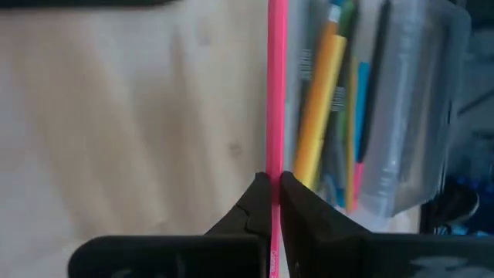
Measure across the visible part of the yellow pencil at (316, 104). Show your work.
Real size ≈ 1.7 cm
Edges: (306, 102), (329, 107)
Size in the image = sqrt((329 - 306)^2 + (107 - 102)^2) = 24 px
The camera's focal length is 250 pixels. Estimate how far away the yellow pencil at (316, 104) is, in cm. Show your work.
Distance from the camera = focal length * real size / size in the image = 250 * 1.7 / 24 = 17.7 cm
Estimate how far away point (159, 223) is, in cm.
15.4
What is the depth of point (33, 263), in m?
0.122
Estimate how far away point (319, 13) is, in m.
0.180
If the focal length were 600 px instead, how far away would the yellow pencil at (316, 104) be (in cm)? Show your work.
Distance from the camera = focal length * real size / size in the image = 600 * 1.7 / 24 = 42.5 cm
